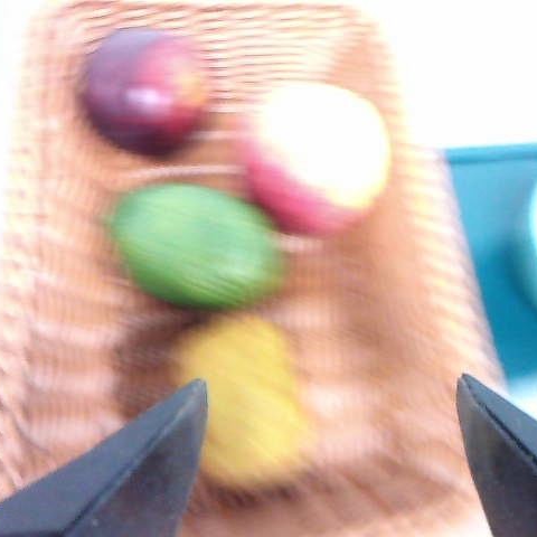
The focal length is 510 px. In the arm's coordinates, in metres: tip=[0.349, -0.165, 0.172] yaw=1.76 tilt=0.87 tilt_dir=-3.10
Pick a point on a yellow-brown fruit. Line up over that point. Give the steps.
Yellow-brown fruit: at (242, 407)
Where the gripper would land: (295, 455)
Error right in the picture: about -0.023 m
Error up in the picture: about 0.018 m
Picture right, in the arm's axes = (cos(yaw), sin(yaw)) = (cos(1.76), sin(1.76)) = (-0.188, 0.982)
Picture up, in the arm's axes = (-sin(yaw), cos(yaw)) = (-0.982, -0.188)
Move = error right * picture right + error up * picture up = -0.023 * (-0.188, 0.982) + 0.018 * (-0.982, -0.188) = (-0.013, -0.026) m
New position = tip + move = (0.349, -0.165) + (-0.013, -0.026) = (0.336, -0.191) m
Distance to move = sqrt((-0.013)^2 + (-0.026)^2) = 0.029 m
Already lined up (within 0.02 m)? 0.029 >= 0.02, so no
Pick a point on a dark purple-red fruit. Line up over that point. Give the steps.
Dark purple-red fruit: at (141, 91)
Where the gripper would land: (295, 455)
Error right in the picture: about -0.081 m
Error up in the picture: about 0.157 m
Picture right, in the arm's axes = (cos(yaw), sin(yaw)) = (cos(1.76), sin(1.76)) = (-0.188, 0.982)
Picture up, in the arm's axes = (-sin(yaw), cos(yaw)) = (-0.982, -0.188)
Move = error right * picture right + error up * picture up = -0.081 * (-0.188, 0.982) + 0.157 * (-0.982, -0.188) = (-0.139, -0.109) m
New position = tip + move = (0.349, -0.165) + (-0.139, -0.109) = (0.210, -0.274) m
Distance to move = sqrt((-0.139)^2 + (-0.109)^2) = 0.177 m
Already lined up (within 0.02 m)? 0.177 >= 0.02, so no
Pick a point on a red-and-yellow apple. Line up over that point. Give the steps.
Red-and-yellow apple: at (320, 156)
Where the gripper would land: (295, 455)
Error right in the picture: about 0.004 m
Error up in the picture: about 0.126 m
Picture right, in the arm's axes = (cos(yaw), sin(yaw)) = (cos(1.76), sin(1.76)) = (-0.188, 0.982)
Picture up, in the arm's axes = (-sin(yaw), cos(yaw)) = (-0.982, -0.188)
Move = error right * picture right + error up * picture up = 0.004 * (-0.188, 0.982) + 0.126 * (-0.982, -0.188) = (-0.124, -0.020) m
New position = tip + move = (0.349, -0.165) + (-0.124, -0.020) = (0.225, -0.185) m
Distance to move = sqrt((-0.124)^2 + (-0.020)^2) = 0.126 m
Already lined up (within 0.02 m)? 0.126 >= 0.02, so no
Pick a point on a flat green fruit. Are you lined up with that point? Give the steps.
Flat green fruit: at (197, 245)
Where the gripper would land: (295, 455)
Error right in the picture: about -0.048 m
Error up in the picture: about 0.085 m
Picture right, in the arm's axes = (cos(yaw), sin(yaw)) = (cos(1.76), sin(1.76)) = (-0.188, 0.982)
Picture up, in the arm's axes = (-sin(yaw), cos(yaw)) = (-0.982, -0.188)
Move = error right * picture right + error up * picture up = -0.048 * (-0.188, 0.982) + 0.085 * (-0.982, -0.188) = (-0.074, -0.063) m
New position = tip + move = (0.349, -0.165) + (-0.074, -0.063) = (0.275, -0.228) m
Distance to move = sqrt((-0.074)^2 + (-0.063)^2) = 0.097 m
Lined up (within 0.02 m)? 0.097 >= 0.02, so no
